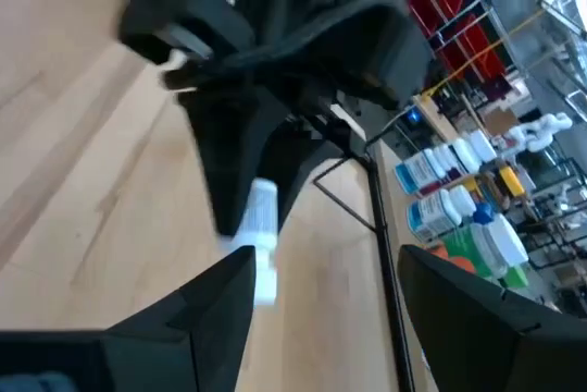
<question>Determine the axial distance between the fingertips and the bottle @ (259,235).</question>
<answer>Along where the gripper points, the separation between its tips and the bottle @ (259,235) is 7.2 centimeters.</answer>
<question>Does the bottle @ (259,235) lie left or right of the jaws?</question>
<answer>Relative to the gripper, the bottle @ (259,235) is on the left.</answer>
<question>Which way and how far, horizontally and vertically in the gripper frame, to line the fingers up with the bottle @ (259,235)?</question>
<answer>The sideways and vertical offset from the gripper's axis to the bottle @ (259,235) is 2.8 centimeters to the left and 2.8 centimeters down.</answer>
